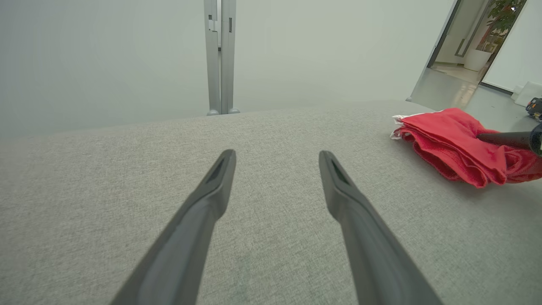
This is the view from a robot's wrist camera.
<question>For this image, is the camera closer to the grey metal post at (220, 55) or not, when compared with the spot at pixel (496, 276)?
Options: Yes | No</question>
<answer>No</answer>
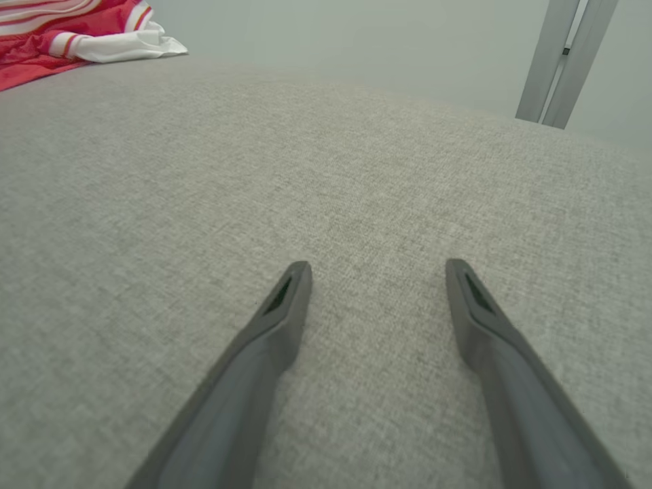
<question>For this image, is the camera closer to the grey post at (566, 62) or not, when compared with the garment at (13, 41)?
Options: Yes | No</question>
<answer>No</answer>
